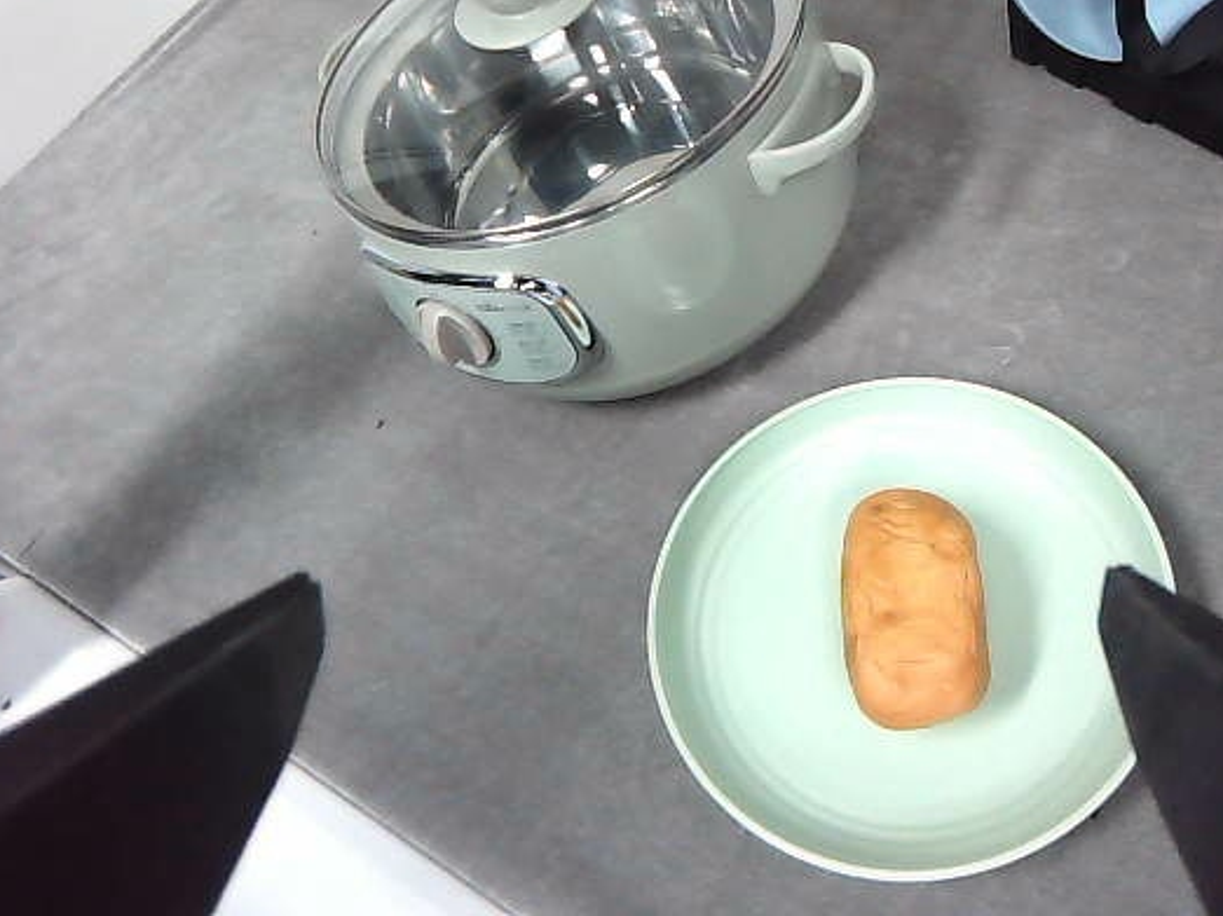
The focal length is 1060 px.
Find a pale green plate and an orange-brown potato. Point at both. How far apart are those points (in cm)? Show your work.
Pale green plate: at (959, 797), depth: about 37.6 cm
Orange-brown potato: at (912, 577), depth: about 38.0 cm
Difference across the image: about 7.8 cm
Depth difference = 38.0 - 37.6 = 0.4 cm
Distance = sqrt(difference across the image^2 + depth difference^2) = sqrt(7.8^2 + 0.4^2) = 7.8 cm
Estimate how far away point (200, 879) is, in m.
0.090
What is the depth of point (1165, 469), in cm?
43.3
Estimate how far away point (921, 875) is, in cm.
34.6
